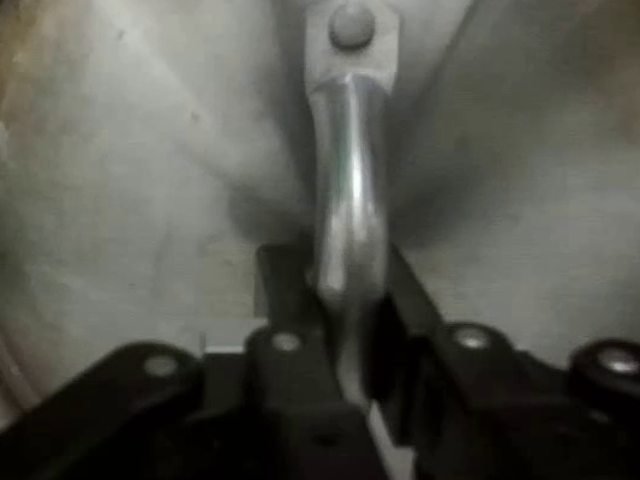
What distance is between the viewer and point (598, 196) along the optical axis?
0.18 metres

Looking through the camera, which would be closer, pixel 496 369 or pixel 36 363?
pixel 496 369

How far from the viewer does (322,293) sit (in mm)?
153

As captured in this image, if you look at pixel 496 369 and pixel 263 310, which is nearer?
pixel 496 369

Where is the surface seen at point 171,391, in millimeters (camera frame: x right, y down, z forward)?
(-19, 20, 113)

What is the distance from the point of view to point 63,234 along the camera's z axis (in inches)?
6.98

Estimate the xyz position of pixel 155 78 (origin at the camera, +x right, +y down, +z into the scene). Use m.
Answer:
(-0.033, -0.032, 0.171)

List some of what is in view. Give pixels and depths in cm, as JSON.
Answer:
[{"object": "handle", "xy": [354, 173], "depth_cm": 15.6}]

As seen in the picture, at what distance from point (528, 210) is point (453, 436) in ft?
0.24

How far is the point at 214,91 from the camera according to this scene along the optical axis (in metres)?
0.17

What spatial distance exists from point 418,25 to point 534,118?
0.096 feet

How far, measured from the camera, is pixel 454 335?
13.4 centimetres

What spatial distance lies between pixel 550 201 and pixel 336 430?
0.314ft

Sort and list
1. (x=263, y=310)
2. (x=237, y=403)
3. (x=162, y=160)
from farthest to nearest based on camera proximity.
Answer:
(x=162, y=160)
(x=263, y=310)
(x=237, y=403)

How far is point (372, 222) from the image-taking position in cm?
15.4

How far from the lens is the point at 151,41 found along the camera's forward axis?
0.17m

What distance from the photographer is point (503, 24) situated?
0.17 m

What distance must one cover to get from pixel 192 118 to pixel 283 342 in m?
0.06
